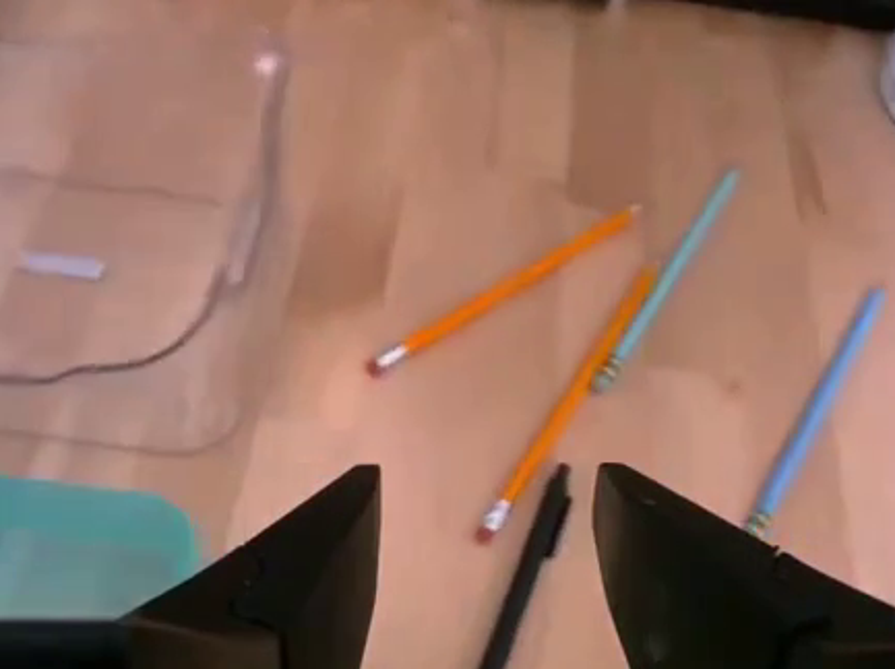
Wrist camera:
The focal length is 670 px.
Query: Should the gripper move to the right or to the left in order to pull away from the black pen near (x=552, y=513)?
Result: left
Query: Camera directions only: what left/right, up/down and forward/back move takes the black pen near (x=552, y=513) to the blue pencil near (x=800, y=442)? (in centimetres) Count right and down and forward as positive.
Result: (+12.6, -2.9, +2.6)
